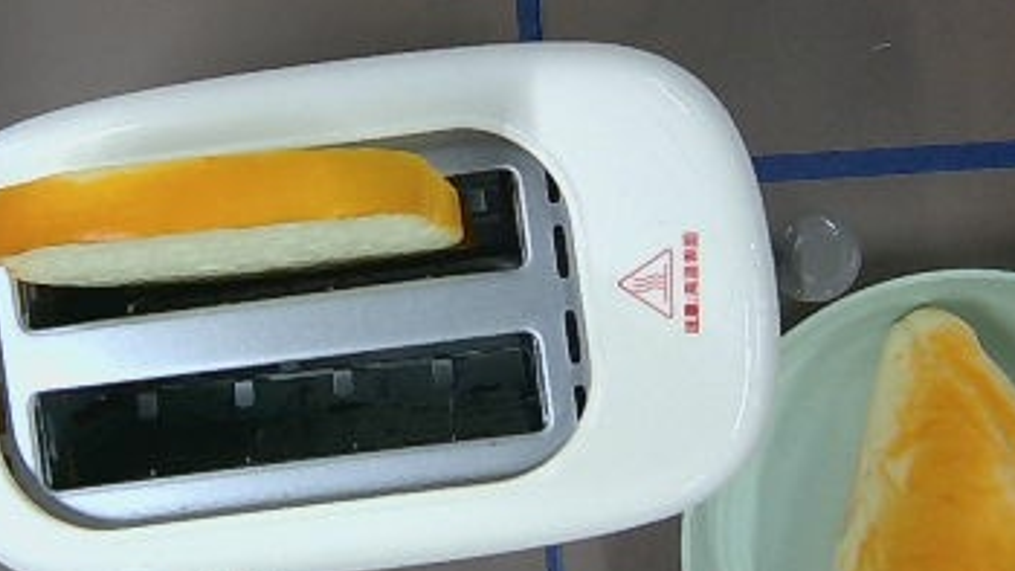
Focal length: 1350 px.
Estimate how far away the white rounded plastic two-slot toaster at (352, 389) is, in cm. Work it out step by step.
Actual size ≈ 12.8 cm
Edges: (313, 64), (374, 565)
Size in pixels = √((374 - 313)² + (565 - 64)²) = 505 px
Depth = focal length · actual size / size in pixels = 1350 · 12.8 / 505 = 34.2 cm
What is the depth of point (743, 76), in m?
0.49
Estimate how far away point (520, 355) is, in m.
0.35
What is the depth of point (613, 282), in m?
0.34
